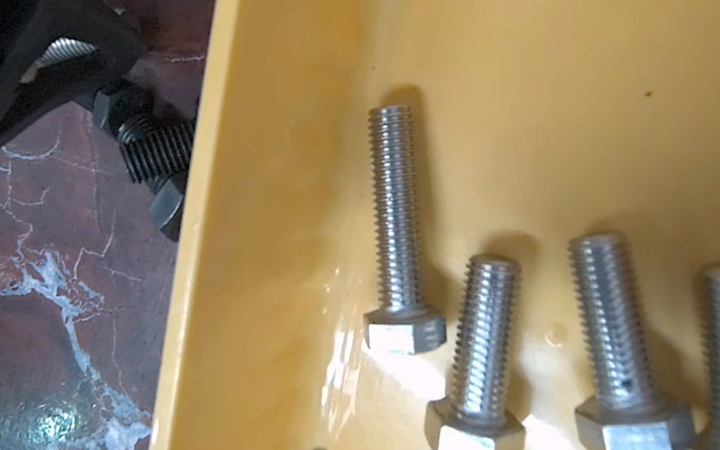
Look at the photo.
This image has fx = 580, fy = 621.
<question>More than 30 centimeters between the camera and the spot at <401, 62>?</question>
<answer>nope</answer>
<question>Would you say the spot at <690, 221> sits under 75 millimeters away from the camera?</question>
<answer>nope</answer>
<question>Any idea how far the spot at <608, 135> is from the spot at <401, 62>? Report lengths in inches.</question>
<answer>2.4</answer>
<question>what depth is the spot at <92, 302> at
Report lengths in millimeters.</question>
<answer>230</answer>
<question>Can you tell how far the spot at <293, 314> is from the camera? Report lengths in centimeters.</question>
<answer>18.0</answer>
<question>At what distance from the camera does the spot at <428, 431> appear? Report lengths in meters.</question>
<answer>0.169</answer>
